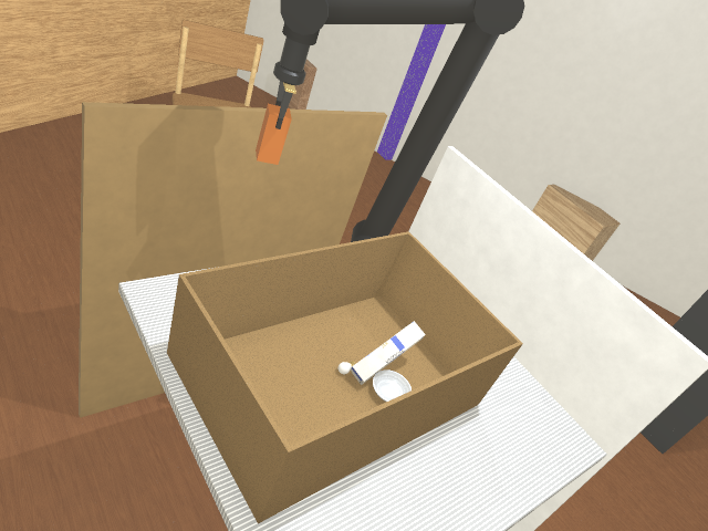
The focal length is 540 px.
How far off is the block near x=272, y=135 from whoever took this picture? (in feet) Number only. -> 4.2
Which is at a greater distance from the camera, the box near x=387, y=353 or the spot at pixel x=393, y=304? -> spot at pixel x=393, y=304
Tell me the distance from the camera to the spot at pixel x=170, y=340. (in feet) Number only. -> 3.6
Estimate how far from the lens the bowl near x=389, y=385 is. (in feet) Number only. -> 4.0
